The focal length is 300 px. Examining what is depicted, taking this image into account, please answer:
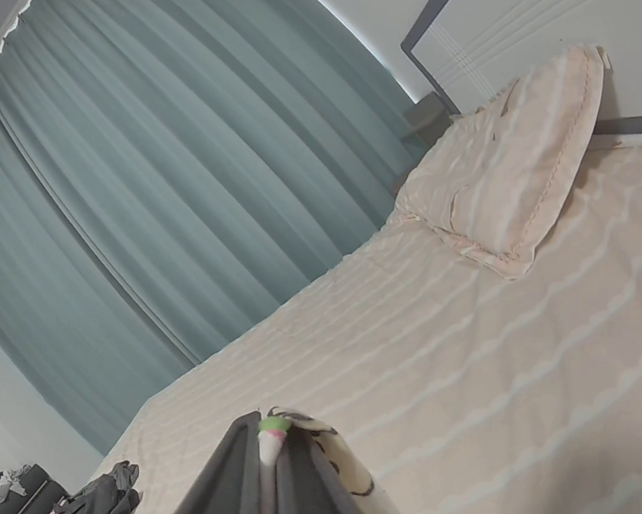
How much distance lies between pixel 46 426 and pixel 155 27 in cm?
295.6

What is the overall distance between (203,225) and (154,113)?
0.620m

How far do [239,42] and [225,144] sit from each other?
0.501 metres

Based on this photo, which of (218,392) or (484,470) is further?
(218,392)

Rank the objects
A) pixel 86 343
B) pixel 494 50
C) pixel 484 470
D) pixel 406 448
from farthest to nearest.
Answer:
pixel 86 343 > pixel 494 50 > pixel 406 448 > pixel 484 470

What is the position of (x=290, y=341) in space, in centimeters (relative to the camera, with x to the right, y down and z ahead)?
(-8.2, 23.8, 84.3)

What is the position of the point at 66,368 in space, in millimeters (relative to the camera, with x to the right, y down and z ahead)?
(-1838, 843, 1659)

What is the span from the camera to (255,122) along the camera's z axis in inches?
51.36

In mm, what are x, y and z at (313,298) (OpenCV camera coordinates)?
(-22, 138, 1023)

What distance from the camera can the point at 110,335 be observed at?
5.166 ft

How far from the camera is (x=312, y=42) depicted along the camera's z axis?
1.236m

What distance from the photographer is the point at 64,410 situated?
69.55 inches

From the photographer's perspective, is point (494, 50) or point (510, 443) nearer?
point (510, 443)

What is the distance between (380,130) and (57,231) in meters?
1.894

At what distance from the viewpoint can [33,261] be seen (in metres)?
1.432

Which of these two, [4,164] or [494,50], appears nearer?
[494,50]

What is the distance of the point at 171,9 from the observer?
3.697 ft

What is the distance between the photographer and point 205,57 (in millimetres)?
1210

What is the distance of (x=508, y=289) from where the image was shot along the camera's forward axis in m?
0.408

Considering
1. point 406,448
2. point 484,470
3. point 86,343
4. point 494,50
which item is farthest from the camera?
point 86,343

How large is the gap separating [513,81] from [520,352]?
0.648m

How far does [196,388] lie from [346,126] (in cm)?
128.6

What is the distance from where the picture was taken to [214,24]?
1171mm
